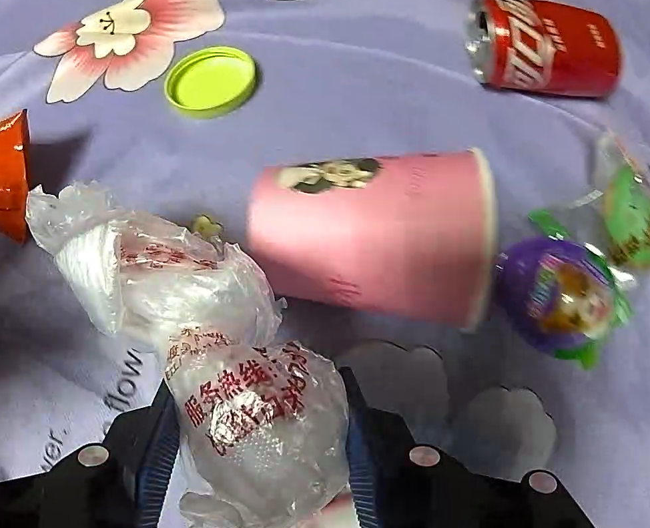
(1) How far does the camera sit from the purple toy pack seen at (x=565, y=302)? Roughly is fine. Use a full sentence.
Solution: The purple toy pack seen at (x=565, y=302) has a depth from the camera of 15 centimetres.
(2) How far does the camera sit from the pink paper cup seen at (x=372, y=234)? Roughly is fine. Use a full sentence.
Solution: The pink paper cup seen at (x=372, y=234) has a depth from the camera of 14 centimetres.
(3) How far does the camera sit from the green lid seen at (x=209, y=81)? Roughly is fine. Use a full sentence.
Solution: The green lid seen at (x=209, y=81) has a depth from the camera of 23 centimetres.
